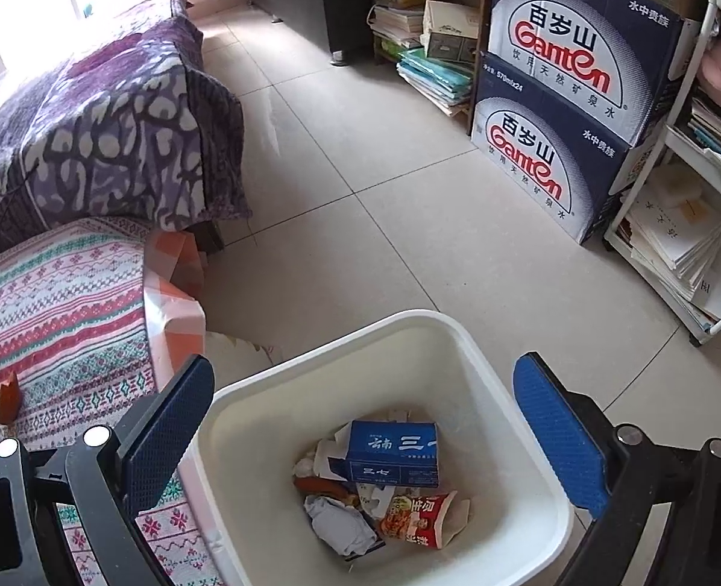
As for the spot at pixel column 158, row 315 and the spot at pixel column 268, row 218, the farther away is the spot at pixel column 268, row 218.
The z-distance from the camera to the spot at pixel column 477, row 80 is 26 inches.
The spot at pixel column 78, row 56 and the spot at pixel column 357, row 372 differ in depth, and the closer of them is the spot at pixel column 357, row 372.
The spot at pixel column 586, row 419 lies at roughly 3 inches from the camera.
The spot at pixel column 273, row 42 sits 48 inches from the camera.
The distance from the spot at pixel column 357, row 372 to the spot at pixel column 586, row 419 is 10 inches.
